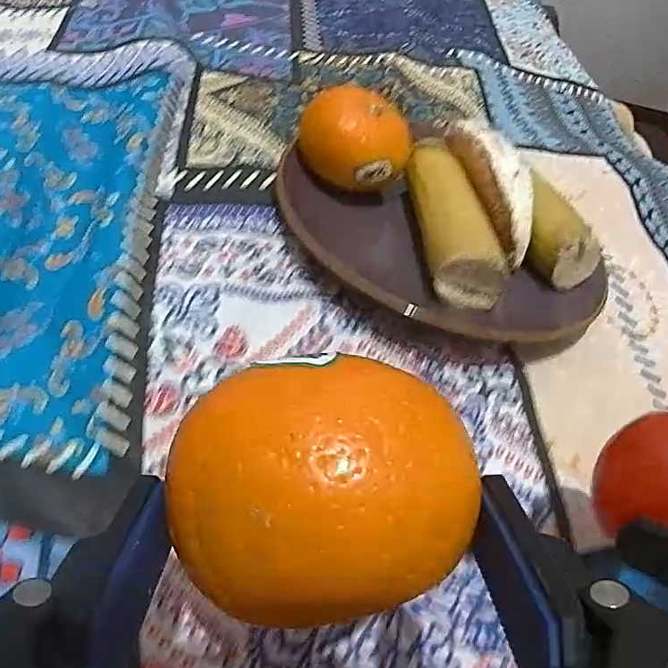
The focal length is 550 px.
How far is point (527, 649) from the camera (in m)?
0.074
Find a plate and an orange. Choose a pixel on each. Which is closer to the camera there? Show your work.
Plate: pixel (364, 241), depth ≈ 27.6 cm
Orange: pixel (319, 486), depth ≈ 8.9 cm
Compare the depths: 8.9 < 27.6
Closer to the camera: orange
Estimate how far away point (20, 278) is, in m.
0.224
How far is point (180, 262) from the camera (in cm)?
24.5
